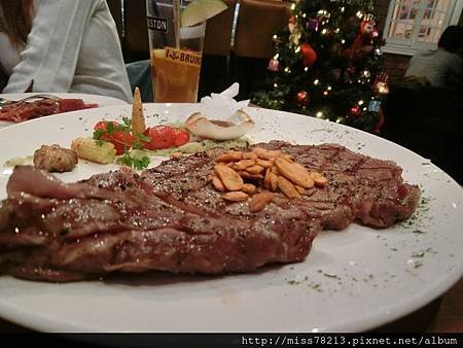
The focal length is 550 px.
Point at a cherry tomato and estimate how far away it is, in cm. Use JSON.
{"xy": [114, 136], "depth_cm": 40.9}
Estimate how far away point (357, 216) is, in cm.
32.6
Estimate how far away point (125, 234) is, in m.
0.272
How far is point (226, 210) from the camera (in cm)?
30.1
